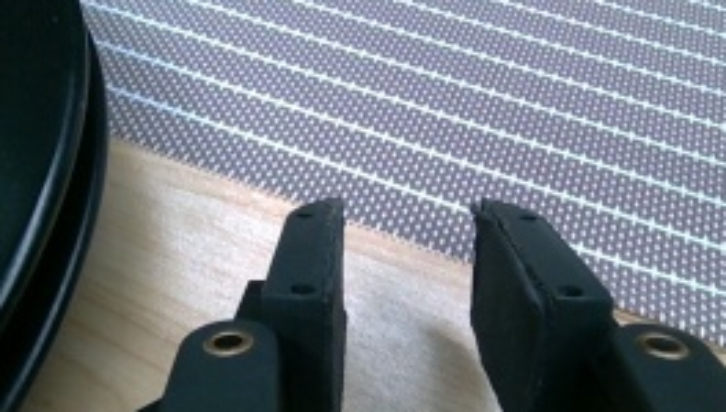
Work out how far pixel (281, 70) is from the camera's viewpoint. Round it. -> 6 in
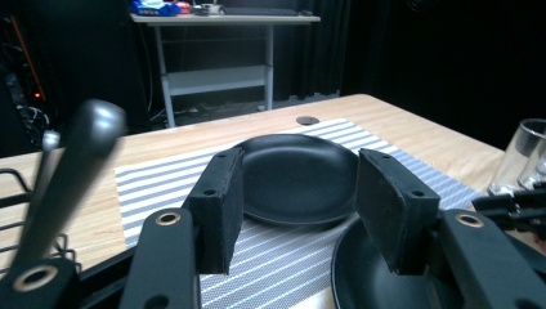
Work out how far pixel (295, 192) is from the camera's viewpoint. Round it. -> 15 in
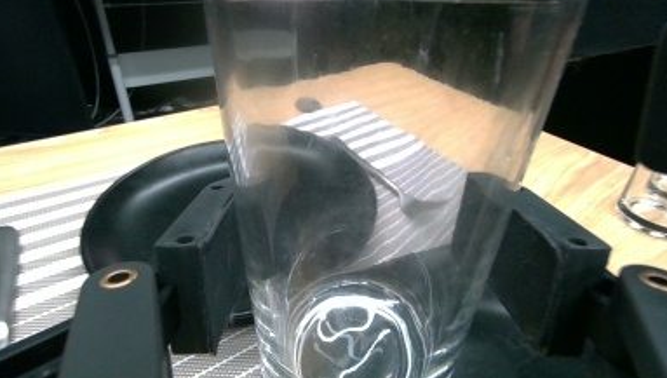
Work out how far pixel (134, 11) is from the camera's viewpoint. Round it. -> 64 in
